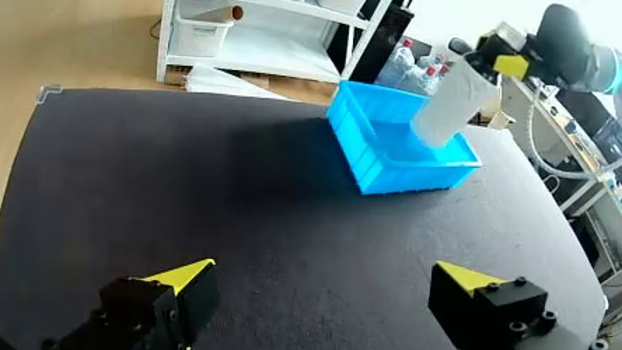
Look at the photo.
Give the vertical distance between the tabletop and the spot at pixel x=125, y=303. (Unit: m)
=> 0.195 m
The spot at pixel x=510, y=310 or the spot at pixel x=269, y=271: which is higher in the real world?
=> the spot at pixel x=510, y=310
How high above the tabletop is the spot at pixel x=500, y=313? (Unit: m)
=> 0.230 m
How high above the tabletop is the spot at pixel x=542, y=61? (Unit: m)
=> 0.277 m
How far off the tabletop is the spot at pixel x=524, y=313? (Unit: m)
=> 0.233 m
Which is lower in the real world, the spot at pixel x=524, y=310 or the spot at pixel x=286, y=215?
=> the spot at pixel x=286, y=215
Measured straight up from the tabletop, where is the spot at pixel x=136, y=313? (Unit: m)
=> 0.195 m
